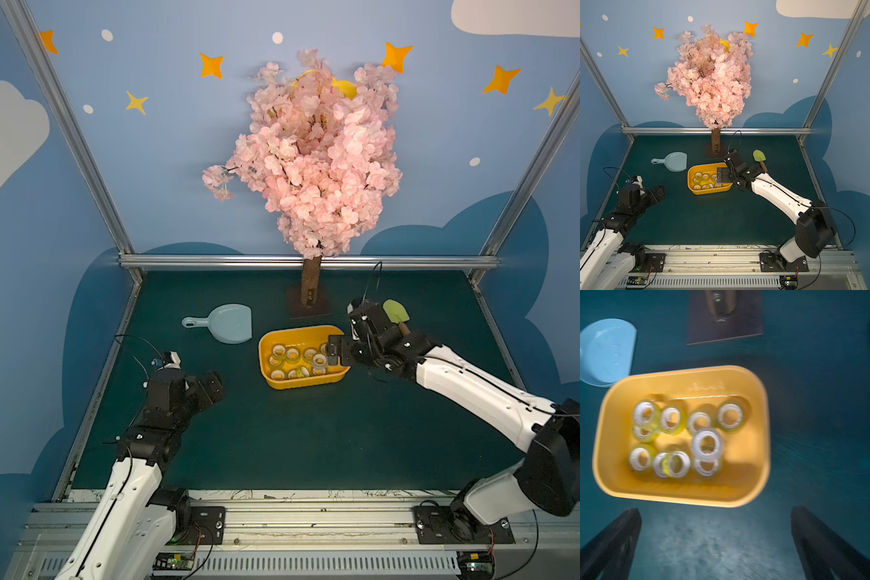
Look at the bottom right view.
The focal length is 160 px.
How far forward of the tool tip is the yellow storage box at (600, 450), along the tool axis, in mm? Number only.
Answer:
143
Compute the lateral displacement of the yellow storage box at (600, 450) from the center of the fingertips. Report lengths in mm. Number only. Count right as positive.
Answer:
-168
